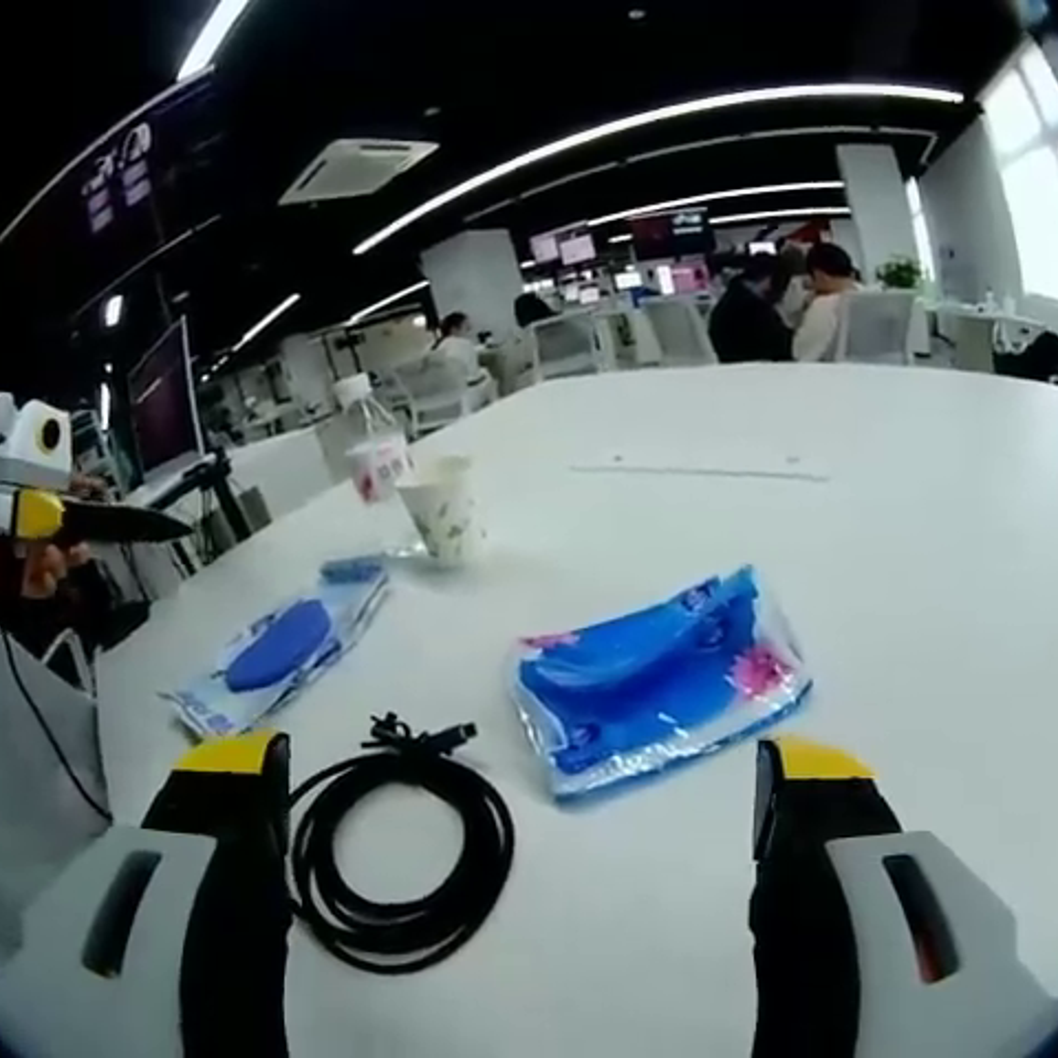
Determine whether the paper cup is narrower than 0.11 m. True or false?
true
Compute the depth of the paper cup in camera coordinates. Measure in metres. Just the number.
0.355
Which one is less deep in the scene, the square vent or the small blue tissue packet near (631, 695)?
small blue tissue packet
